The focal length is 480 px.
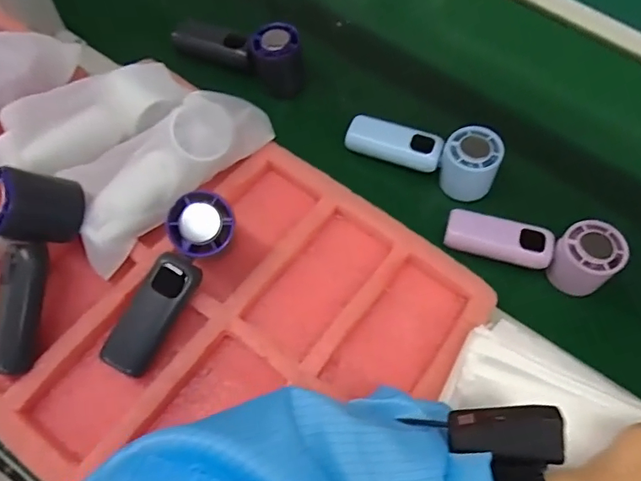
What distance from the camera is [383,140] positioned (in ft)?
1.618

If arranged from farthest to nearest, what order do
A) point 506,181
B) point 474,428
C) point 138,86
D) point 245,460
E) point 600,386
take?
point 506,181 → point 138,86 → point 600,386 → point 474,428 → point 245,460

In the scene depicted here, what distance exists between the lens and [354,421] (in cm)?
29.9

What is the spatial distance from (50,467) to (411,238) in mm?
334

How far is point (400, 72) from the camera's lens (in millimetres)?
526

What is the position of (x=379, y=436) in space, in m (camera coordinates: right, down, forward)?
(0.036, 0.119, 0.295)

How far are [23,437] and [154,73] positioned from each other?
1.052ft

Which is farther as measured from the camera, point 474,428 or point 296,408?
point 474,428

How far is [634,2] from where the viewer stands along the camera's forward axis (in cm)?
85.9

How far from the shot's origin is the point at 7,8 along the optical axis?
49.0 centimetres

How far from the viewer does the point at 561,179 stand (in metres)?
0.527

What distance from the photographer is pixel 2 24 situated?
495 mm

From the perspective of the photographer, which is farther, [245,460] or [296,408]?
[296,408]

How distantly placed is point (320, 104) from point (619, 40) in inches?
14.93

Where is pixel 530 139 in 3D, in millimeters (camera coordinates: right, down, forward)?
(229, -110, 528)

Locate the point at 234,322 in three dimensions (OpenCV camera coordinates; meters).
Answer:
(-0.070, 0.067, 0.397)

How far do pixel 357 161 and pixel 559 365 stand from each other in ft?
0.931

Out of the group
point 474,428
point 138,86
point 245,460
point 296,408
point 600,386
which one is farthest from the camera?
point 138,86

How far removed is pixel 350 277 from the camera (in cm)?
44.5

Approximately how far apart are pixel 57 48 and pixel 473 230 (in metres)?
0.426

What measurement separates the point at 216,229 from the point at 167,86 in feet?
0.554

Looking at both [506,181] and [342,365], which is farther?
[506,181]

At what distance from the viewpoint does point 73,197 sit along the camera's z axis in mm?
386
